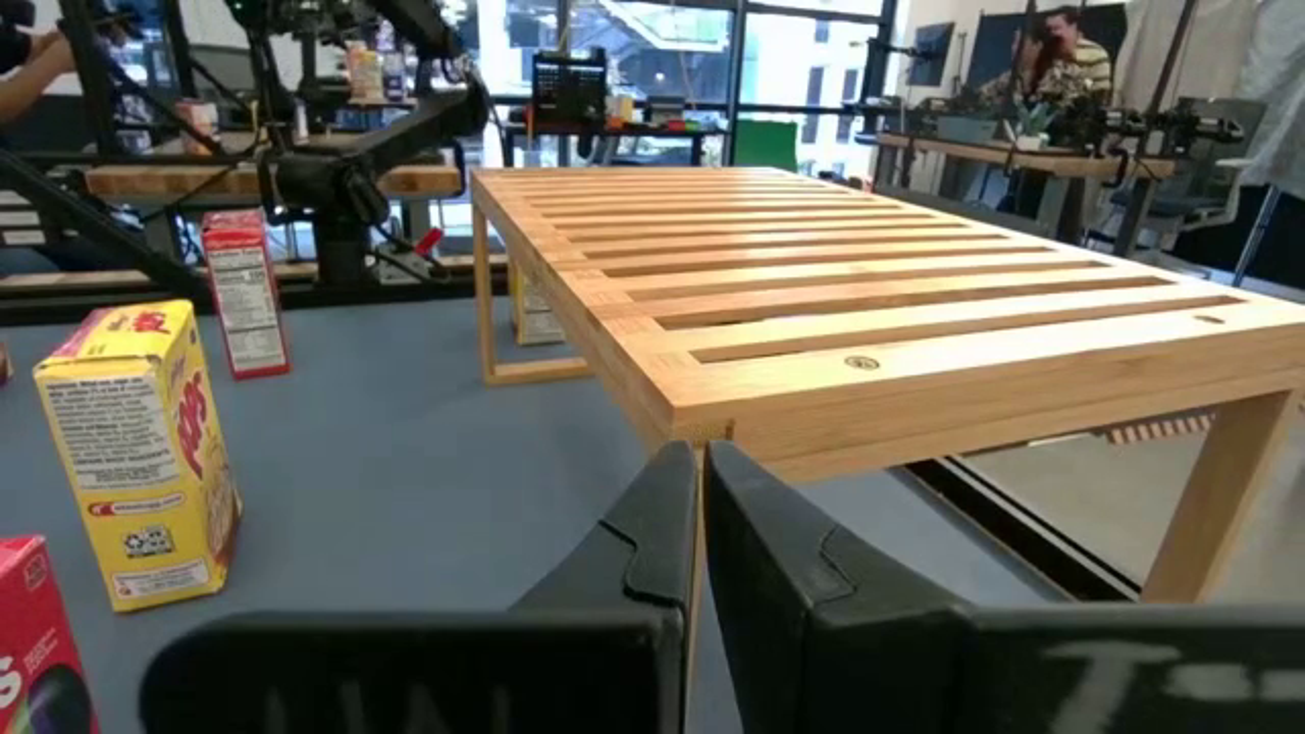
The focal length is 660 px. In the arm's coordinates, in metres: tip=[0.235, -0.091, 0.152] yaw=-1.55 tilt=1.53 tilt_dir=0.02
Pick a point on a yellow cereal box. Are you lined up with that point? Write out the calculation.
Yellow cereal box: at (125, 376)
Where the gripper would land if lowered straight down: below the picture
Gap right in the picture ≈ -0.213 m
Gap up in the picture ≈ 0.142 m
Picture right, in the arm's axes = (cos(yaw), sin(yaw)) = (cos(-1.55), sin(-1.55)) = (0.021, -1.000)
Picture up, in the arm's axes = (-sin(yaw), cos(yaw)) = (1.000, 0.021)
Move = gap right * picture right + gap up * picture up = -0.213 * (0.021, -1.000) + 0.142 * (1.000, 0.021) = (0.138, 0.216) m
New position = tip + move = (0.235, -0.091) + (0.138, 0.216) = (0.373, 0.125) m
Length of the move = sqrt(0.138^2 + 0.216^2) = 0.256 m
Lined up (within 0.02 m)? 0.256 >= 0.02, so no
